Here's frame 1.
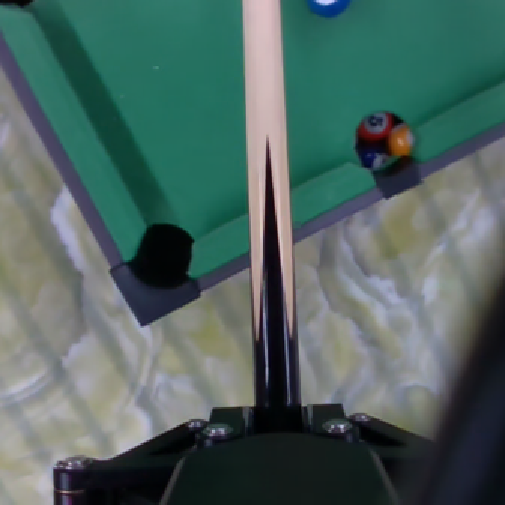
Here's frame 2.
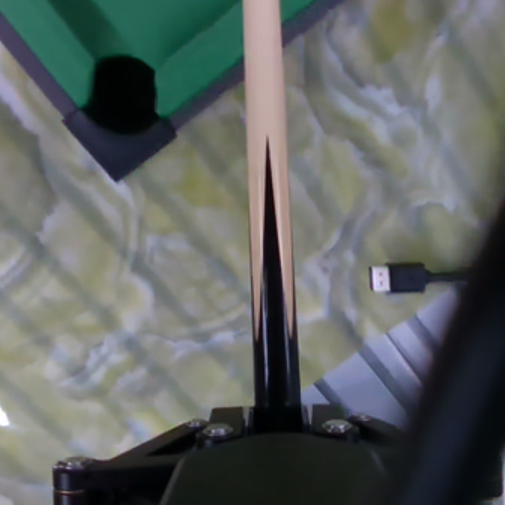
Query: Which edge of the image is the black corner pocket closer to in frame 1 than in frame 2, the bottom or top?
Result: bottom
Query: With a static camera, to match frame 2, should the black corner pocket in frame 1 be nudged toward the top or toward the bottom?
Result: toward the top
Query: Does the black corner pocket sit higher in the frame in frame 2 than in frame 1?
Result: yes
